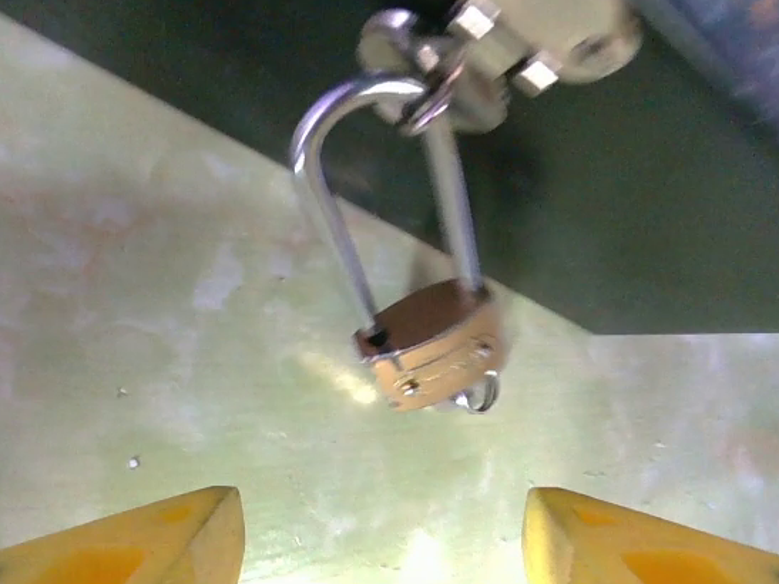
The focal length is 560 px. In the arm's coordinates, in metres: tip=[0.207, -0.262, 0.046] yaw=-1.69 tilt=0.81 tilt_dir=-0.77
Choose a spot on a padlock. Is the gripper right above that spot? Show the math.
Padlock: pixel (430, 349)
Going straight down, the gripper lands at: (297, 452)
Error right in the picture ~ 0.013 m
Error up in the picture ~ 0.023 m
Picture right, in the arm's axes = (cos(yaw), sin(yaw)) = (cos(-1.69), sin(-1.69)) = (-0.119, -0.993)
Picture up, in the arm's axes = (-sin(yaw), cos(yaw)) = (0.993, -0.119)
Move = error right * picture right + error up * picture up = 0.013 * (-0.119, -0.993) + 0.023 * (0.993, -0.119) = (0.021, -0.016) m
Target = tip + move = (0.207, -0.262) + (0.021, -0.016) = (0.228, -0.278) m
Distance to move = sqrt(0.021**2 + (-0.016)**2) = 0.026 m
Lined up (within 0.02 m)? 0.026 >= 0.02, so no
